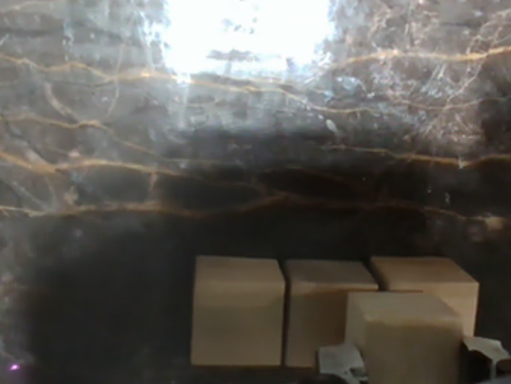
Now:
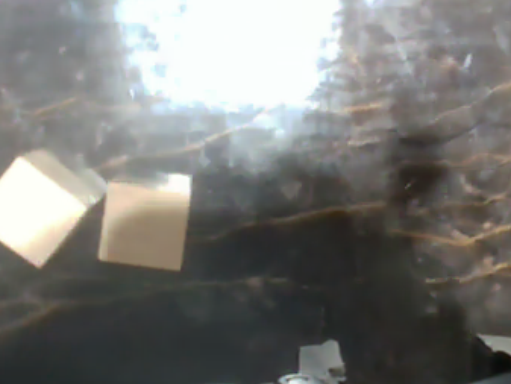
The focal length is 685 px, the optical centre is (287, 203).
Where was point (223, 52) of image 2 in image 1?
out of view
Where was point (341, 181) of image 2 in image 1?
out of view
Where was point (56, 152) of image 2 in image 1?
out of view
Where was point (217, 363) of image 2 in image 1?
out of view
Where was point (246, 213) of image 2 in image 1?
out of view
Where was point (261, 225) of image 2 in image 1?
out of view
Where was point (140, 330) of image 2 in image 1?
out of view
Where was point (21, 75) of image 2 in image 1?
out of view
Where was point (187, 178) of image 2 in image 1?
out of view
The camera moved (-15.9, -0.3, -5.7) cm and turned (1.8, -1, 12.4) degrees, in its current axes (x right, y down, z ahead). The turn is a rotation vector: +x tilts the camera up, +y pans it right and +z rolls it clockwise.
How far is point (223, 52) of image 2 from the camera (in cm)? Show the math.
In image 1: out of view, so can't triangulate
Estimated depth ≈ 27.5 cm
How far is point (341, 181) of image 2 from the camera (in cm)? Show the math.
In image 1: out of view, so can't triangulate
Estimated depth ≈ 28.8 cm
